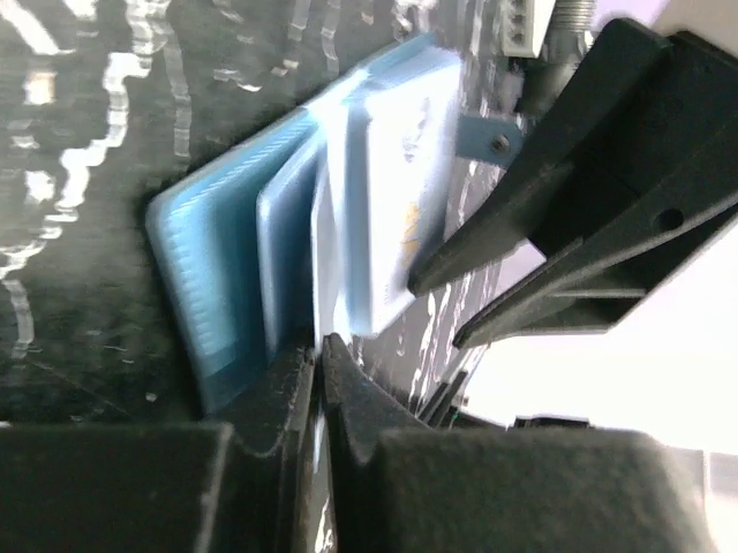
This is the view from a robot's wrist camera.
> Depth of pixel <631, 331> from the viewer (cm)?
It's roughly 71.1 centimeters from the lens.
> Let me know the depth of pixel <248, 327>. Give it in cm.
Estimated at 12.0 centimeters.
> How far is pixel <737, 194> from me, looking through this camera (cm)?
I'd say 16.3 centimeters.
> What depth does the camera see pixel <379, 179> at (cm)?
It's about 15.4 centimeters away.
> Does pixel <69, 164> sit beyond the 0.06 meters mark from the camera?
Yes
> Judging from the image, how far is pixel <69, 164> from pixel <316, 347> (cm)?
Best guess: 7.1 centimeters.
